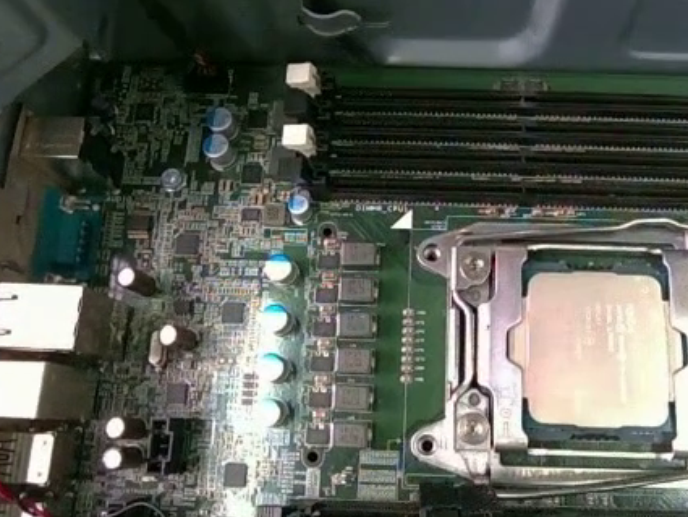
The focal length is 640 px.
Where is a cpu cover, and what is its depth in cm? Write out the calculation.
Position in the image: (596, 252)
Endpoints: (587, 227), (592, 491)
Apparent size = √((592 − 587)² + (491 − 227)²) = 264 px
Real size ≈ 7.6 cm
Depth = focal length × real size / apparent size = 640 × 7.6 / 264 = 18.4 cm
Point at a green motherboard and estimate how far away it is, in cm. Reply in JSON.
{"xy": [225, 188], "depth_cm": 20.0}
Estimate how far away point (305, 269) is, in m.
0.19
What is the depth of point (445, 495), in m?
0.18
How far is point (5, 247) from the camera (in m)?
0.17
